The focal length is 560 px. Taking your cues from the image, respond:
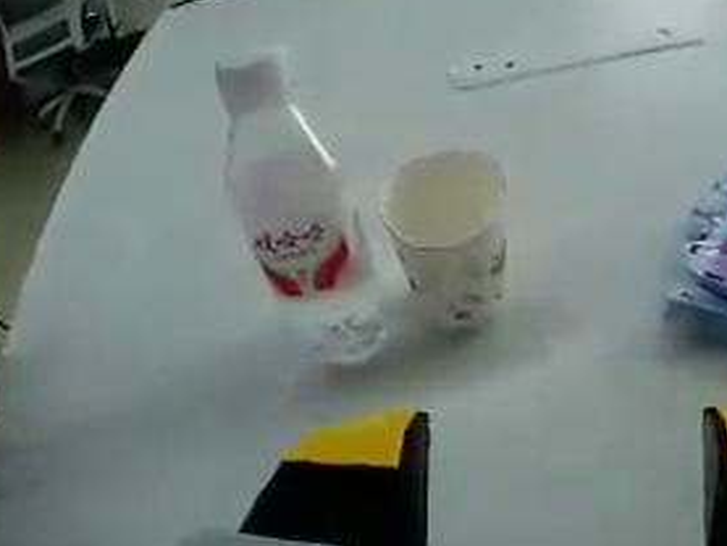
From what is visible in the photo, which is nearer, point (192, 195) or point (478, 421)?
point (478, 421)

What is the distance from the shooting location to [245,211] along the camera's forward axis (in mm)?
239

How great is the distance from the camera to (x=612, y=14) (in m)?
0.573

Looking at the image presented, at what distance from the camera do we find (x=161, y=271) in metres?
0.408

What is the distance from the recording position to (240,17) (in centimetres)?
81.4

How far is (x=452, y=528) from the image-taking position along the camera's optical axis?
0.233m

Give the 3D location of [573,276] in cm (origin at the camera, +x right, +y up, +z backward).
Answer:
(12.3, -0.4, -31.3)

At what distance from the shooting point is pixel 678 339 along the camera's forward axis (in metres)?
0.262

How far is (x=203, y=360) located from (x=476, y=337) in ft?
0.556

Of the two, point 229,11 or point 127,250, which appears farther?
point 229,11

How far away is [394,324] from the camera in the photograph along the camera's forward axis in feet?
1.064

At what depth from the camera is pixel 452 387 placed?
284 millimetres

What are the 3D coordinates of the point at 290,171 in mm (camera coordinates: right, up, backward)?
(-32, 40, -228)

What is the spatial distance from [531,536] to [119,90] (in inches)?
28.81

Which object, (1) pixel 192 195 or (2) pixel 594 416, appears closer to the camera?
(2) pixel 594 416

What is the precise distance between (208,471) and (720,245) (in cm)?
32.1

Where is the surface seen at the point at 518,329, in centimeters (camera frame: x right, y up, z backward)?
(8.4, -3.2, -29.8)

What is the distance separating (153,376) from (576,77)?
0.444 m

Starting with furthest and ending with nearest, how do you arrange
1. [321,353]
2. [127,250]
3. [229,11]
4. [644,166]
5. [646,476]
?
[229,11]
[127,250]
[644,166]
[321,353]
[646,476]

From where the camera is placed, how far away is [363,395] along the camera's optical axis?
29.5 centimetres

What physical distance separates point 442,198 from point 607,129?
0.201 m

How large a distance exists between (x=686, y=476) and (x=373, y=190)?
29.1cm

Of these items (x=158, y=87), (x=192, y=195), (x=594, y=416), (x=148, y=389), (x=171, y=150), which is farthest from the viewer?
(x=158, y=87)
